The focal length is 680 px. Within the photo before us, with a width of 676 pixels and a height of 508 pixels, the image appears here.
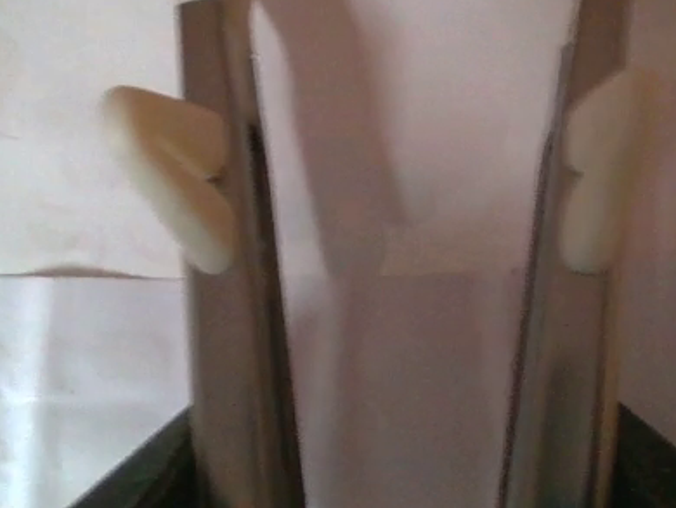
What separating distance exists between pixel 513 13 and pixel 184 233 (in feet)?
0.362

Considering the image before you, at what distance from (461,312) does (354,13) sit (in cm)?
7.6

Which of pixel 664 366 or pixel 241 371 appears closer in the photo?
pixel 241 371

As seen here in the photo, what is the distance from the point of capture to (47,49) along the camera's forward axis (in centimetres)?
15.8

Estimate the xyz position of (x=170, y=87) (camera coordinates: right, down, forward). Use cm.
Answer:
(-3.9, -3.9, 15.8)

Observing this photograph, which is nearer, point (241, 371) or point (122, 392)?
point (241, 371)

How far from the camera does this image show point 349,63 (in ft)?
0.514

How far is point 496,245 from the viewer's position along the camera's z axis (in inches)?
6.33

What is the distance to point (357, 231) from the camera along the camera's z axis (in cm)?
16.1

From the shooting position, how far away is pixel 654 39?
15.4 cm

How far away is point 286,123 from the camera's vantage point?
15.9 centimetres

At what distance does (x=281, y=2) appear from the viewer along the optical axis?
0.155 meters

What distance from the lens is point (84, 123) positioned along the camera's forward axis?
160 mm

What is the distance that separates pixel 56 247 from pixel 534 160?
0.115m

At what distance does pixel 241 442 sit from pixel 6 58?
0.406 ft

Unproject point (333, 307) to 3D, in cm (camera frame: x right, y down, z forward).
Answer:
(-0.1, 1.3, 16.3)

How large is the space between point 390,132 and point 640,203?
0.063m

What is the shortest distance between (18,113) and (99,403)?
0.071 metres

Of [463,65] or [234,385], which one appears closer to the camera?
[234,385]

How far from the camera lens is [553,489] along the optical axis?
0.240 feet

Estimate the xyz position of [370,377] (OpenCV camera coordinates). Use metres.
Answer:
(0.008, 0.029, 0.165)
